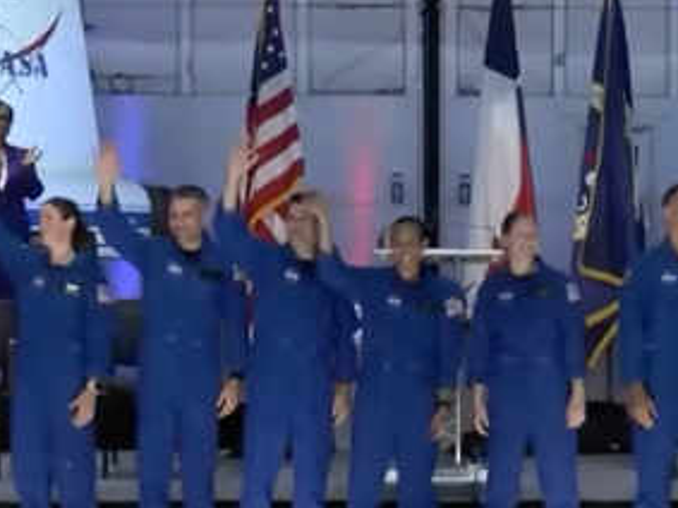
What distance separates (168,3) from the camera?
44.6 ft

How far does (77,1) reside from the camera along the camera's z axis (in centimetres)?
1226

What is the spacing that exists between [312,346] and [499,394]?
727 mm

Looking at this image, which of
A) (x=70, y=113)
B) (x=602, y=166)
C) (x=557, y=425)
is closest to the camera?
(x=557, y=425)

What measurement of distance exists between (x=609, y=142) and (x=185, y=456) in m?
2.69

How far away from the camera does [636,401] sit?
281 inches

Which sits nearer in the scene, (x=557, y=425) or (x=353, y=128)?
(x=557, y=425)

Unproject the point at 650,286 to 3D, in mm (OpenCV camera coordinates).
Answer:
(1173, 123, 7241)

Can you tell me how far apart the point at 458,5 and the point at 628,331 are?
6394mm

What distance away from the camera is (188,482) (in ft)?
24.2

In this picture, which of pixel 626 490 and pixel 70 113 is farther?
pixel 70 113

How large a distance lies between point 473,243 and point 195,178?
15.6ft

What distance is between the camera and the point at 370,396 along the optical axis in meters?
7.32

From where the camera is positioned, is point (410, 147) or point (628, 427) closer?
point (628, 427)

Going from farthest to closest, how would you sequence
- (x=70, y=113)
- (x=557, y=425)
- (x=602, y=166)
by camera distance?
1. (x=70, y=113)
2. (x=602, y=166)
3. (x=557, y=425)

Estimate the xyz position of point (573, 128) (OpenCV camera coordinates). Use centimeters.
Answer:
(163, -87, 1338)

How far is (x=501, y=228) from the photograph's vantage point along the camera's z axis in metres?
8.11

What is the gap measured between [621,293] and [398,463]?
1.06 m

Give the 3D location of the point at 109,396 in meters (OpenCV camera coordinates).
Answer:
(-1.02, 0.63, 8.73)

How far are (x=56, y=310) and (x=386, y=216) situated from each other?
20.6 ft

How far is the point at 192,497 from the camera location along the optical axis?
7.38 m

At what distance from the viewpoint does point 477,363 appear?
731 centimetres

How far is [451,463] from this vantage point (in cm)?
870
